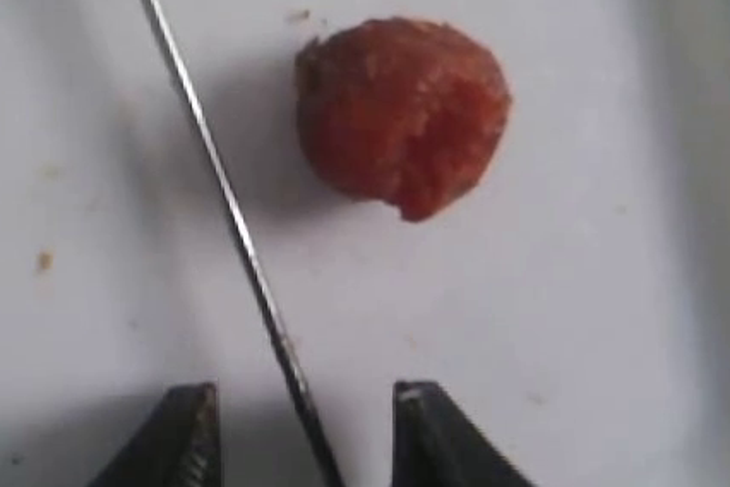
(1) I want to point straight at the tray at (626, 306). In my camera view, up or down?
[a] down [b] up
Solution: b
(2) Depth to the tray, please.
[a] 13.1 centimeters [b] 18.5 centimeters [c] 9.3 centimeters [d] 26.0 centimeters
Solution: a
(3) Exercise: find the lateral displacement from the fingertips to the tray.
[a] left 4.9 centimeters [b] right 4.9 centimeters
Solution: b
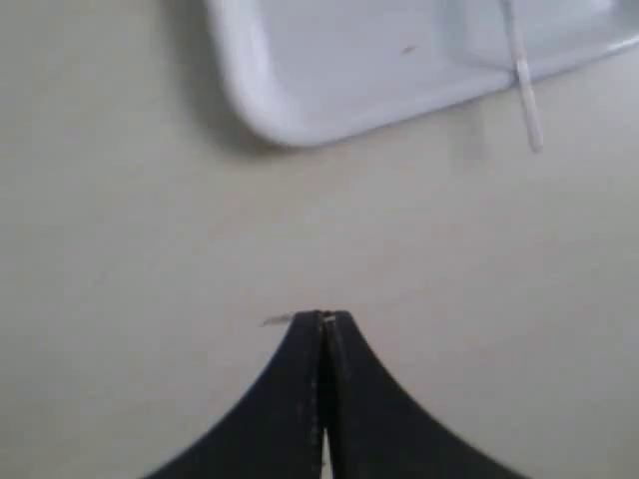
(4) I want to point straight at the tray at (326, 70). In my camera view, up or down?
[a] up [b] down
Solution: a
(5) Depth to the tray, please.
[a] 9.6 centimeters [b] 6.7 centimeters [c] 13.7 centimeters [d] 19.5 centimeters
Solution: d
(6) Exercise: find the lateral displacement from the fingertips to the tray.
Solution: right 0.2 centimeters
